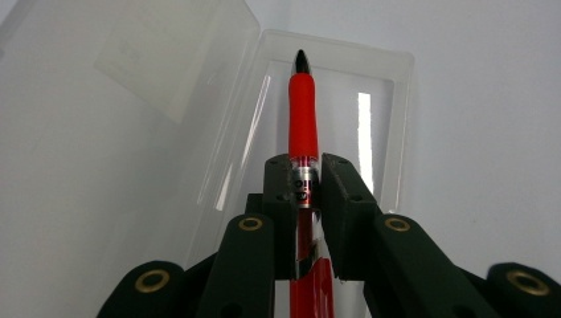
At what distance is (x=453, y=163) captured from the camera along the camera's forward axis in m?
0.13

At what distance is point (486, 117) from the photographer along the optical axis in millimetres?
139

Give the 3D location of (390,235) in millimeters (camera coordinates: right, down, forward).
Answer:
(25, 17, 63)

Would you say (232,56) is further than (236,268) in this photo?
Yes

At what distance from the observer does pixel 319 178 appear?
0.10 metres

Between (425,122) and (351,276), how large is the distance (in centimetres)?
9.8

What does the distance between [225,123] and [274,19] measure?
0.07m

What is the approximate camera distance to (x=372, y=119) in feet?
0.46

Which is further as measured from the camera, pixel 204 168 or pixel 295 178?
pixel 204 168

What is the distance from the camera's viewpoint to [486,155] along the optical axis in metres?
0.13

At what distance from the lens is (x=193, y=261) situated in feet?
0.39

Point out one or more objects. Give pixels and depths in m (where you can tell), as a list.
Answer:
- red pen [302, 119]: 0.100 m
- open clear plastic case [376, 80]

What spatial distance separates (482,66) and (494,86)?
1.3 cm

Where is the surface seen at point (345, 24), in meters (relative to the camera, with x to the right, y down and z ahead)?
(0.038, -0.076, 0.162)

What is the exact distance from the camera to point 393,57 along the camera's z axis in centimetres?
15.3

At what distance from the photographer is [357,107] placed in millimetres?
143

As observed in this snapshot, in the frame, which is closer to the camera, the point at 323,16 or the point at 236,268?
the point at 236,268

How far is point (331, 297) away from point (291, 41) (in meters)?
0.13
